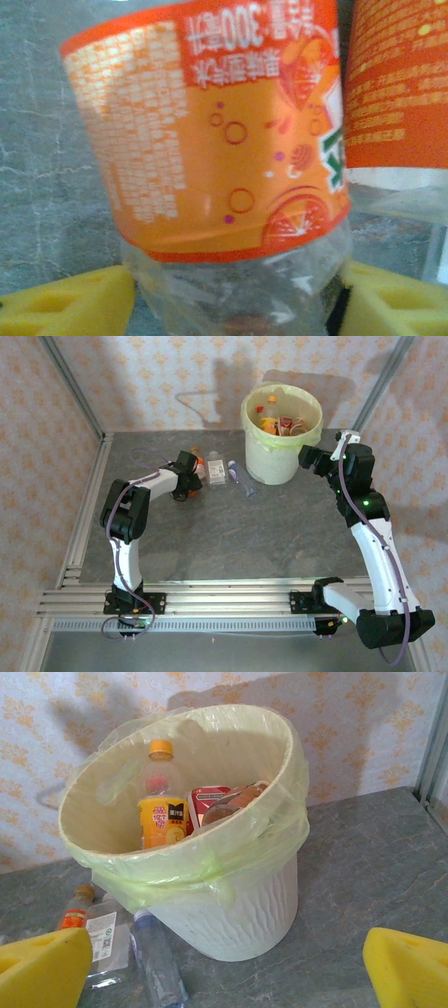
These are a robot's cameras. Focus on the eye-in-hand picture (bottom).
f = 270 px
Should the end effector go left or right so it's aligned with the orange juice bottle seen at (161, 814)?
left
How far ahead of the fingertips, in the direction they point, is the orange juice bottle seen at (161, 814) in cm? Round it. Digits only.
23
